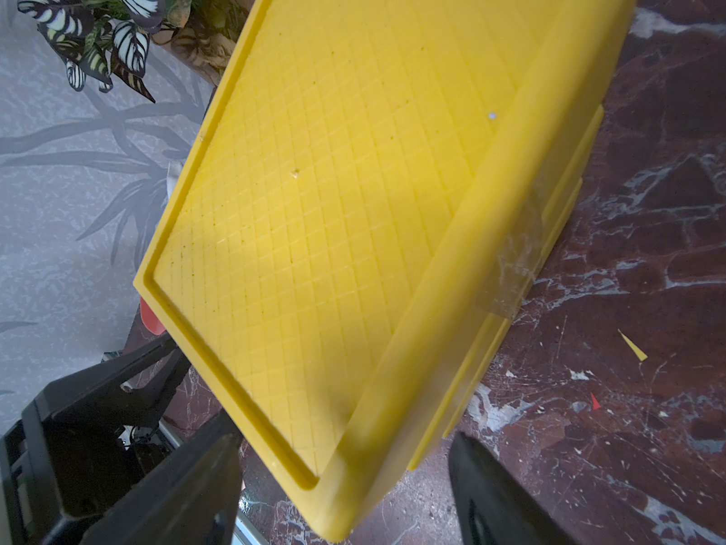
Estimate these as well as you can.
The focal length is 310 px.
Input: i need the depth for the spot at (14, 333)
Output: The depth is 508 mm.
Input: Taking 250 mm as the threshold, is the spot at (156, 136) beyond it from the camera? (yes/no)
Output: Yes
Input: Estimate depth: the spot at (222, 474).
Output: About 78 mm.
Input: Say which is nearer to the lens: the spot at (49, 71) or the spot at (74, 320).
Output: It's the spot at (49, 71).
